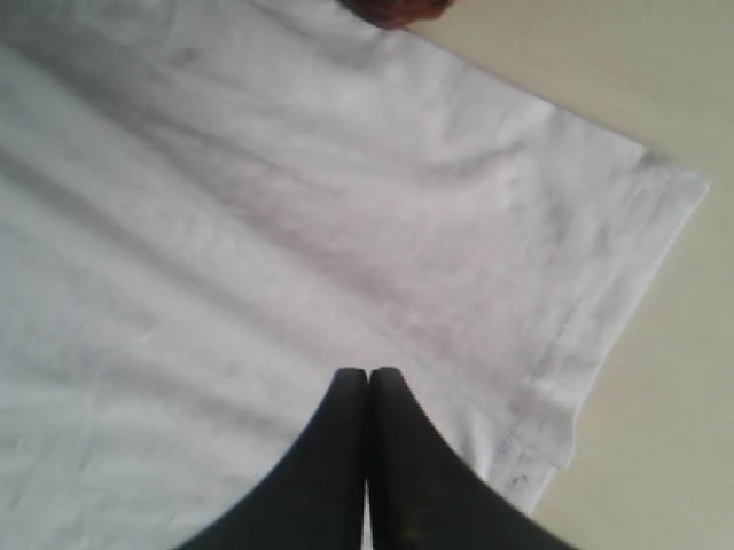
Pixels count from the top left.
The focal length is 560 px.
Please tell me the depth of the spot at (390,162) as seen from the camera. 0.243 metres
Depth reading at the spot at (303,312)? 0.244 metres
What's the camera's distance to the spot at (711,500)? 0.224 metres
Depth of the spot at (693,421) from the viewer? 0.226 metres
